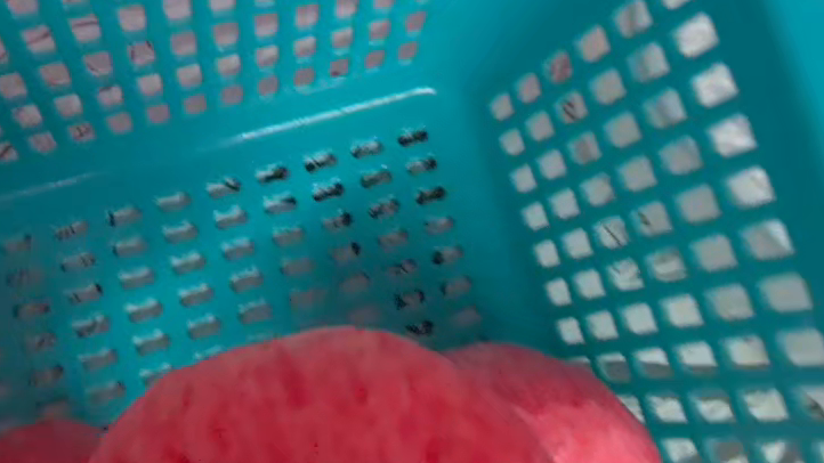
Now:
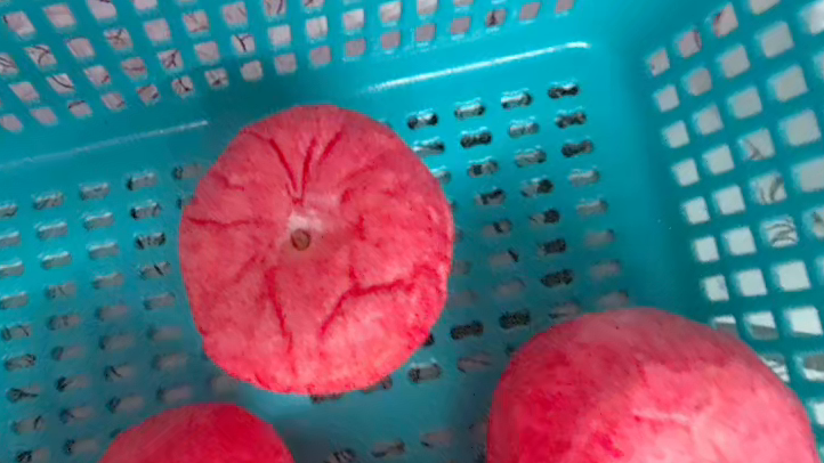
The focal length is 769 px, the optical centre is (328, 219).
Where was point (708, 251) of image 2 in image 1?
[560, 294]
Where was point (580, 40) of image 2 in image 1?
[426, 86]
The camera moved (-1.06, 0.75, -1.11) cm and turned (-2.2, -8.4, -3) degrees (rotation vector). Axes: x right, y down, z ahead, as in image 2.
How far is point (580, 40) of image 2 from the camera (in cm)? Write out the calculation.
Same point in image 1: (426, 86)
Lens distortion: small, but non-square pixels can throw off triangulation
Depth: about 23.6 cm
